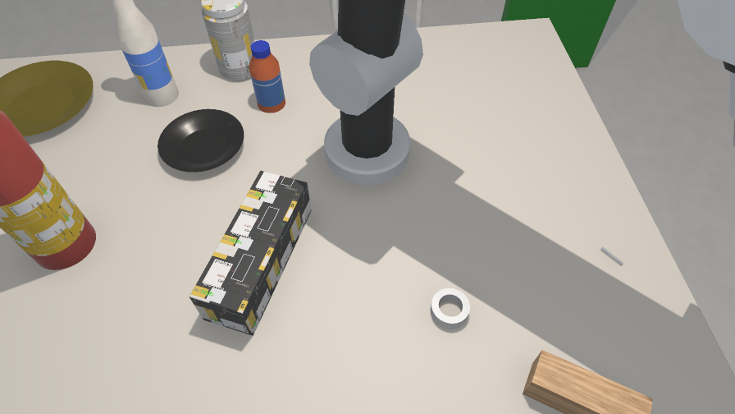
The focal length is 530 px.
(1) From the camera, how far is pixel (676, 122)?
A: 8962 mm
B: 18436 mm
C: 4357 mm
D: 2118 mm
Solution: D
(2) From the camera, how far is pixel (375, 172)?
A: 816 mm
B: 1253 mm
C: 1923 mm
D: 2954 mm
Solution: A
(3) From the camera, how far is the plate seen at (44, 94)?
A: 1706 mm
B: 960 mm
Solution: B
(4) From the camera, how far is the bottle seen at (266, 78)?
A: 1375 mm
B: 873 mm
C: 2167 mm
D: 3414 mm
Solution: B
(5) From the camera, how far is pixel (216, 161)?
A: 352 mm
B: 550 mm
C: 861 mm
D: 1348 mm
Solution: C
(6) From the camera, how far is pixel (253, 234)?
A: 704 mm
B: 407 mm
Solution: A
